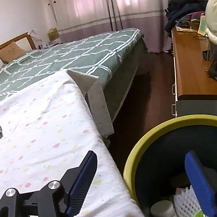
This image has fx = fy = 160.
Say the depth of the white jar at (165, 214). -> 0.23 meters.
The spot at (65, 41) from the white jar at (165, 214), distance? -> 3.51 meters.
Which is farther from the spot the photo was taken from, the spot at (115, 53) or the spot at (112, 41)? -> The spot at (112, 41).
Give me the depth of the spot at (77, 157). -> 0.20 meters.
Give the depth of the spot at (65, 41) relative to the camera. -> 3.16 meters.
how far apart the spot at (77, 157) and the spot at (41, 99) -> 0.21 meters.
